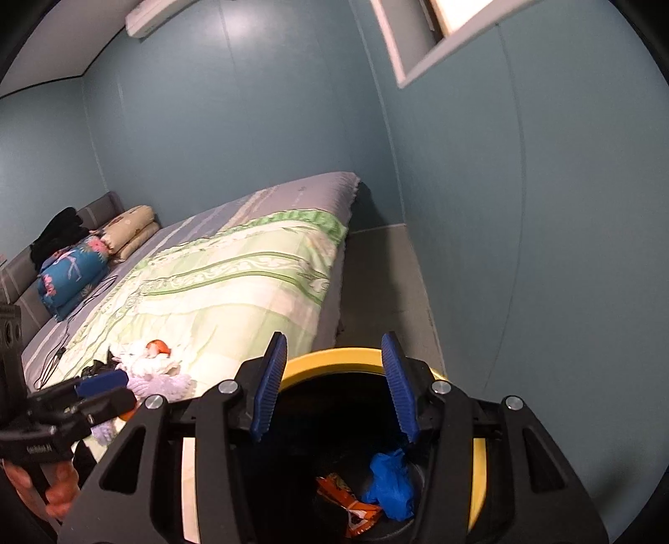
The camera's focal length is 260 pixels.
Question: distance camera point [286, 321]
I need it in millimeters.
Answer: around 447 millimeters

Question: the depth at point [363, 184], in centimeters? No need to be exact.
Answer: around 164 centimeters

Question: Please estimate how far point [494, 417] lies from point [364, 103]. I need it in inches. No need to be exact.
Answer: around 66 inches

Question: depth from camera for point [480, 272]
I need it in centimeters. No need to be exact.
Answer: around 36 centimeters

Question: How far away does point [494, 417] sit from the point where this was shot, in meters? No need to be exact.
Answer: around 0.07 meters

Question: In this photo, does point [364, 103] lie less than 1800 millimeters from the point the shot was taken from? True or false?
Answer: true

